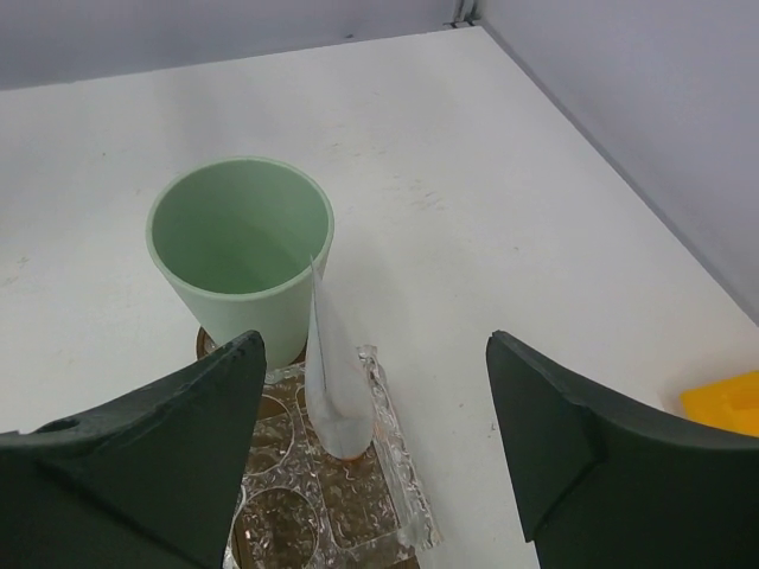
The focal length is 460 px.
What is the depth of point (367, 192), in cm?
45.0
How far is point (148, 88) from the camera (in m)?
0.489
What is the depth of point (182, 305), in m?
0.362
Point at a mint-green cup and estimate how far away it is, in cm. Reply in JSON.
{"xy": [238, 228], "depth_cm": 27.7}
